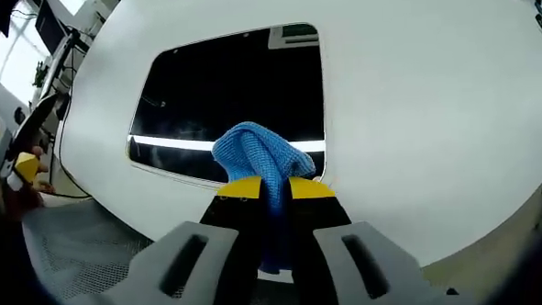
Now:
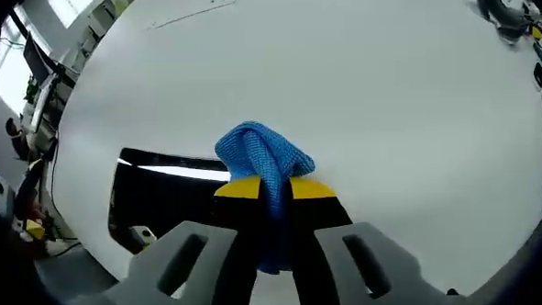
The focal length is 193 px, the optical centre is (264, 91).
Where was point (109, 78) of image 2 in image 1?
[137, 16]
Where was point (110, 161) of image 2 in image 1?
[140, 74]
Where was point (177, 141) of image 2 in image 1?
[231, 27]
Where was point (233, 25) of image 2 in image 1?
out of view
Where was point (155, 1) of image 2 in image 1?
out of view
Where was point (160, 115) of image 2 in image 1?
[207, 16]
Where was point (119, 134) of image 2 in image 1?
[154, 47]
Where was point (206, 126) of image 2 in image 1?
[264, 10]
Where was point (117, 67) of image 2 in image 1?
[146, 6]
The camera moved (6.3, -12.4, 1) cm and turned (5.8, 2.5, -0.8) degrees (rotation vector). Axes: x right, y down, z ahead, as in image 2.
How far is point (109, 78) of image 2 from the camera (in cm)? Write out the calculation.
Same point in image 1: (137, 16)
Lens distortion: too large to triangulate
Estimated depth ≈ 38.4 cm
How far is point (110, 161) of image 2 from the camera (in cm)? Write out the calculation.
Same point in image 1: (140, 74)
Lens distortion: too large to triangulate
Estimated depth ≈ 23.9 cm
